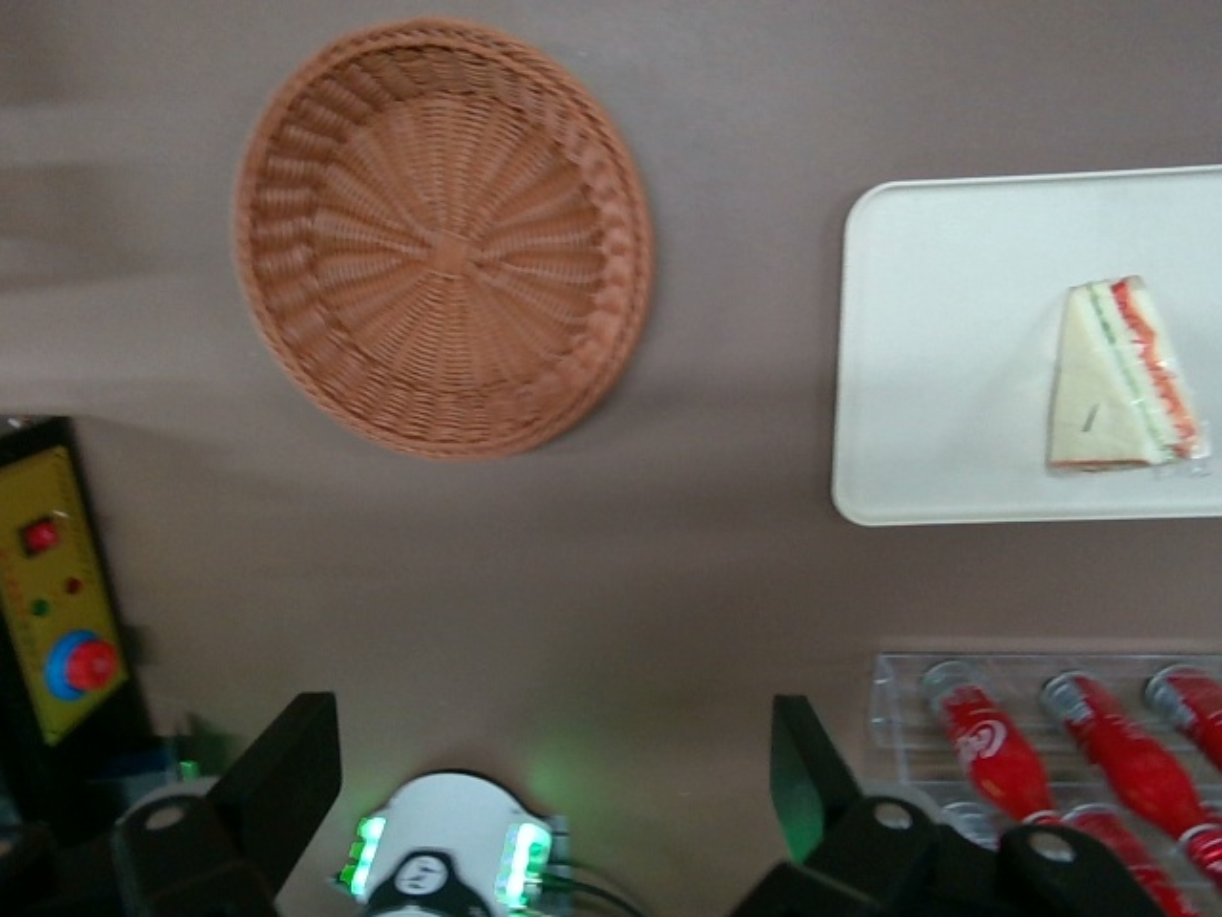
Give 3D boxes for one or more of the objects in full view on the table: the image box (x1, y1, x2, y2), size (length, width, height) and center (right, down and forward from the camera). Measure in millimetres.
1. round wicker basket: [237, 19, 653, 458]; [284, 281, 61]; [-117, -145, 539] mm

